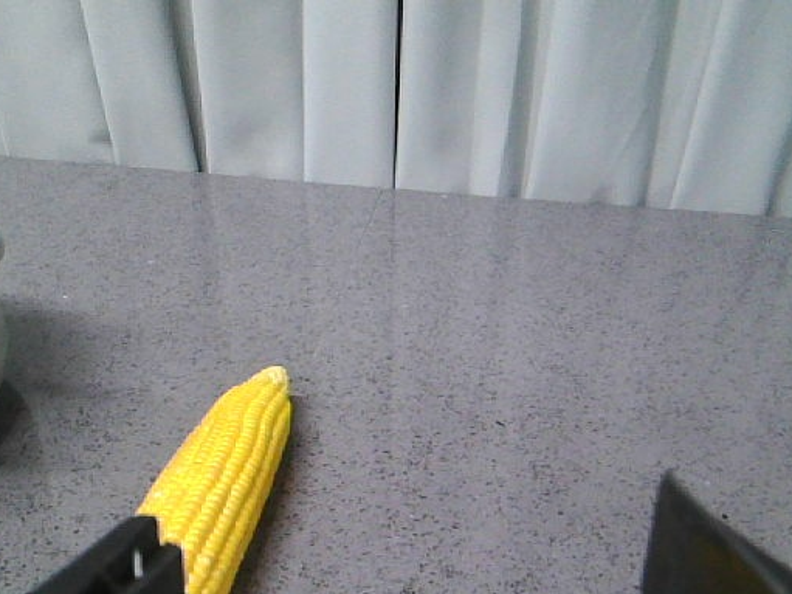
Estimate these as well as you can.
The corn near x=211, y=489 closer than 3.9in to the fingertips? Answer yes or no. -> No.
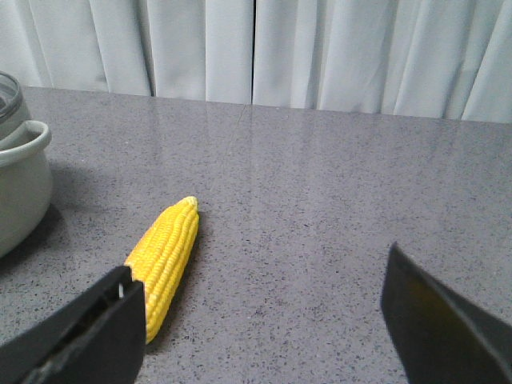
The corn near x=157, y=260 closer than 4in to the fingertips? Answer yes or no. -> No.
